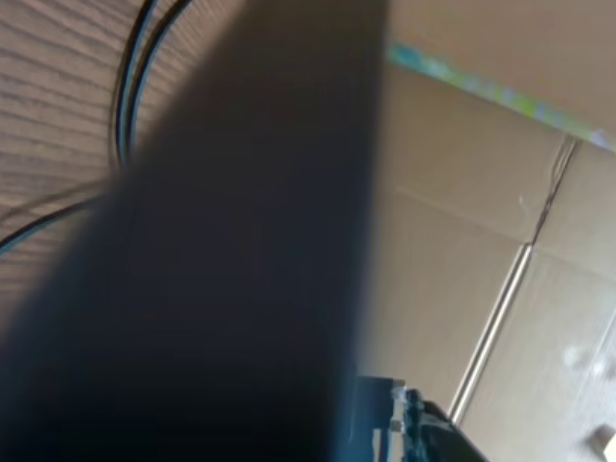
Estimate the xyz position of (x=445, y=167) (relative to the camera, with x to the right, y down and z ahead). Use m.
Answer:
(0.253, -0.116, 0.888)

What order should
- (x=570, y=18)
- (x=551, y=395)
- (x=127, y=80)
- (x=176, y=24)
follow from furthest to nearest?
(x=551, y=395) > (x=570, y=18) > (x=176, y=24) > (x=127, y=80)

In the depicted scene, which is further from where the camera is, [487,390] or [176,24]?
[487,390]

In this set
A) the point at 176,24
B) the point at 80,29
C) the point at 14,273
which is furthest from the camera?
the point at 176,24

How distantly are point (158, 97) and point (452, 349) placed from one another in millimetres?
733

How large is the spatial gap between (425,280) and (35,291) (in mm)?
712

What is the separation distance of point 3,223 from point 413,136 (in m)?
0.76

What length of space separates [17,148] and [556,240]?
0.87m

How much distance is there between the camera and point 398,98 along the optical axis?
898 mm

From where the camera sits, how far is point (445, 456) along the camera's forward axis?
2.75 inches

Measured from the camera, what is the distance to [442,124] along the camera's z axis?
0.89m

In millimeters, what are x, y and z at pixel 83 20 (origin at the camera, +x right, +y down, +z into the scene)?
(-103, -97, 238)

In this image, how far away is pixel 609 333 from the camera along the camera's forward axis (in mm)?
852

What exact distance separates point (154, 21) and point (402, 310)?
712mm

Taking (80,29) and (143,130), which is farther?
(143,130)

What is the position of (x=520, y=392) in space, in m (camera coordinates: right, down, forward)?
(0.396, 0.301, 0.870)

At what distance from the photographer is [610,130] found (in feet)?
2.57

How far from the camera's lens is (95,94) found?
266 millimetres

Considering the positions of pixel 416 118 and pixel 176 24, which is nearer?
pixel 176 24

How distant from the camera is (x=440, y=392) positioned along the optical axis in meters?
0.89

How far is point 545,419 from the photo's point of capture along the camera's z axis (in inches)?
34.04

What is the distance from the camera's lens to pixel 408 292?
89.3cm

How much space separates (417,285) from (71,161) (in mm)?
716
